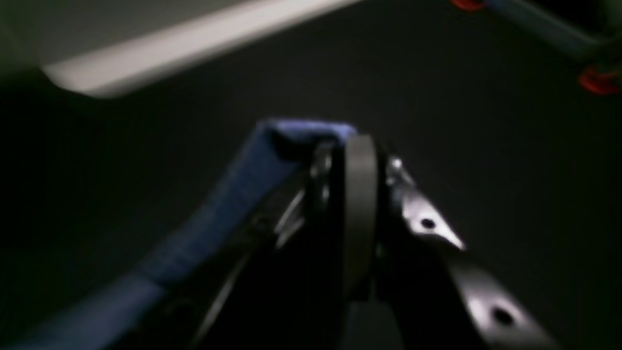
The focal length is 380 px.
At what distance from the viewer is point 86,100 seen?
0.365 meters

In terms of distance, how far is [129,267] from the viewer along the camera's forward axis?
0.885 feet

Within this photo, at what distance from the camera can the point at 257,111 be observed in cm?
37.6

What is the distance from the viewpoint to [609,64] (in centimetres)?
49.1

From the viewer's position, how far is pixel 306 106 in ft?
1.265

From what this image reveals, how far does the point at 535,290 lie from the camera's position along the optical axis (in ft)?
0.922

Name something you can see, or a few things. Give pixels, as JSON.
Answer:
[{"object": "t-shirt", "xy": [207, 221]}]
